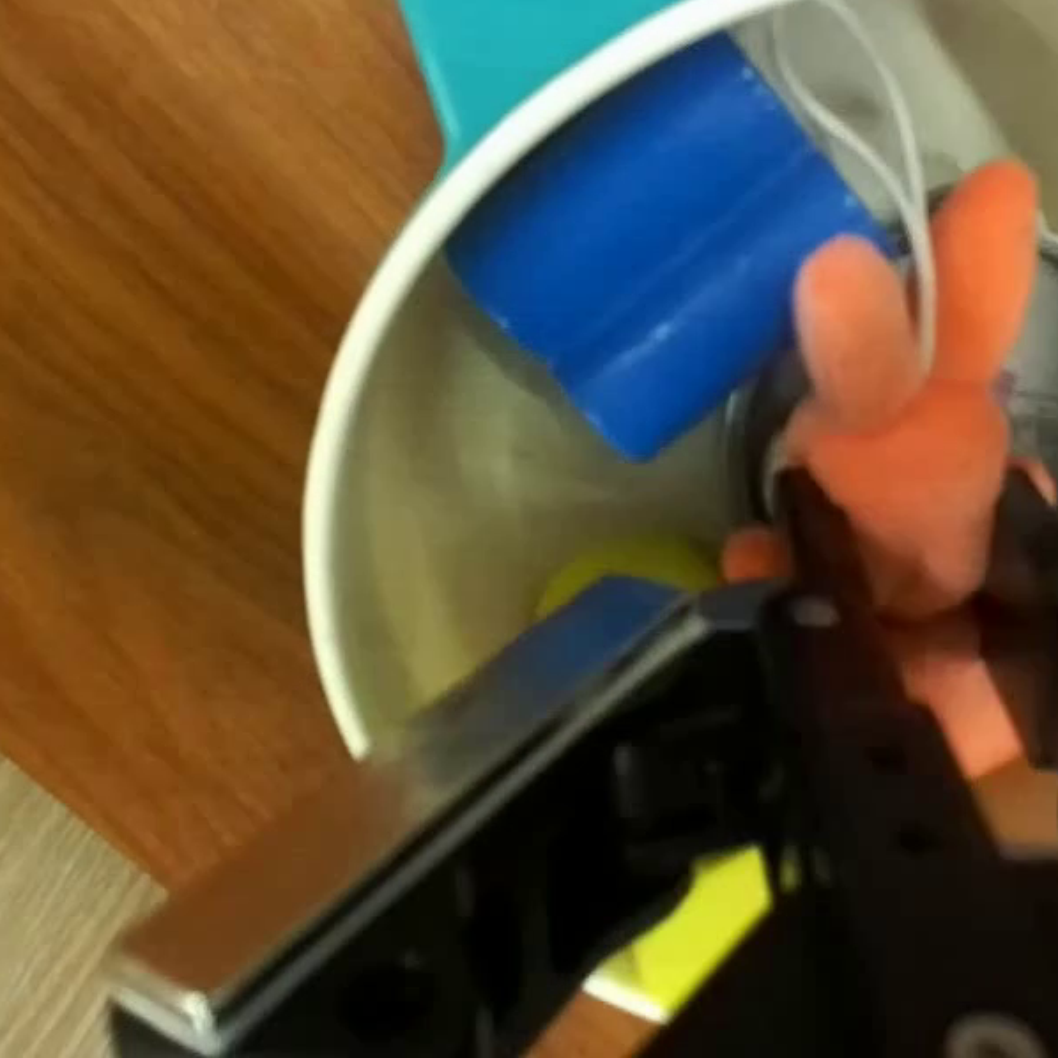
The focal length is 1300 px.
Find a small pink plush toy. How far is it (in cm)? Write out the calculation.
Pixel: (896, 441)
Opposite edges: (792, 461), (1008, 469)
Size in pixels = √((1008 − 792)² + (469 − 461)²) = 216 px
Physical size ≈ 2.7 cm
Distance from the camera = focal length × physical size ÷ size in pixels = 1300 × 2.7 ÷ 216 = 16.3 cm
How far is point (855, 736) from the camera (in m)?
0.10
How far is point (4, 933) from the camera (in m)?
0.21
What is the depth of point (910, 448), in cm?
15.6
